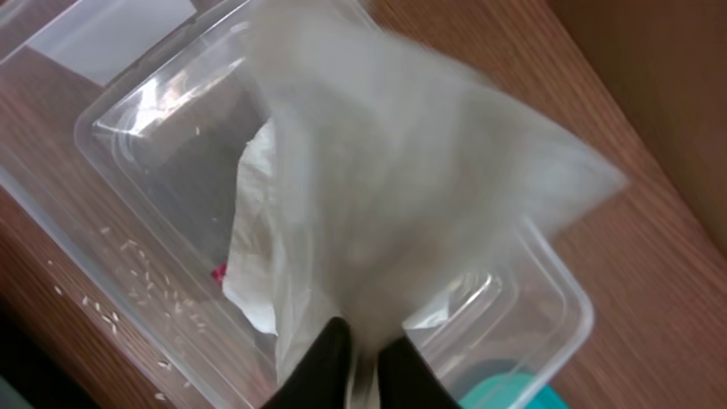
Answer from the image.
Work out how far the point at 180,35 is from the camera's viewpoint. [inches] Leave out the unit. 10.3
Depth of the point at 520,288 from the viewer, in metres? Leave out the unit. 0.306
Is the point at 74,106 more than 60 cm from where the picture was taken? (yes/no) no
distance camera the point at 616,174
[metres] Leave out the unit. 0.322
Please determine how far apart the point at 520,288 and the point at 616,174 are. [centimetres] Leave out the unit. 13.4
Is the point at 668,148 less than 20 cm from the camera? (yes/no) no
